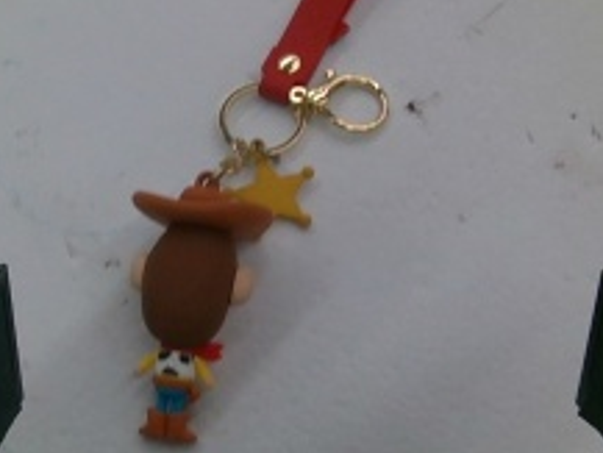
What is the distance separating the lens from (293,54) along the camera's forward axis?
219 millimetres

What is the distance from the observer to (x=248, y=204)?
0.550ft

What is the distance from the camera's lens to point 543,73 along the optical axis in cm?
22.2

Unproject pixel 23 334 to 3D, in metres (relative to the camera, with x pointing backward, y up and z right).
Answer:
(-0.182, -0.034, -0.088)

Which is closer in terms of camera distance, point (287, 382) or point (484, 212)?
point (287, 382)

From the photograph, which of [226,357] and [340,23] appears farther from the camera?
[340,23]

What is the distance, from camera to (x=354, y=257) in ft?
0.63

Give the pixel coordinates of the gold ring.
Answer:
(257, 120)

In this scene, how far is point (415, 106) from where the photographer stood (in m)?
0.22

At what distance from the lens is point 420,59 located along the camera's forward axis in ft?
0.74

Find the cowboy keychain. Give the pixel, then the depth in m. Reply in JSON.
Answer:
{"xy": [184, 301], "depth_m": 0.163}

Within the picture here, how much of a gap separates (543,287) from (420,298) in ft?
0.12

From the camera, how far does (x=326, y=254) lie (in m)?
0.19

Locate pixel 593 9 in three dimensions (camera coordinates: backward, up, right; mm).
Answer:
(-234, 78, 105)

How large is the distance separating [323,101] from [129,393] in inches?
4.64

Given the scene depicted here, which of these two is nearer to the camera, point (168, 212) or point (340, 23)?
point (168, 212)

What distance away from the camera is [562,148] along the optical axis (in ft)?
0.68

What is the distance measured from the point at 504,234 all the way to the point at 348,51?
88mm

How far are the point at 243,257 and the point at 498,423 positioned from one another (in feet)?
0.29
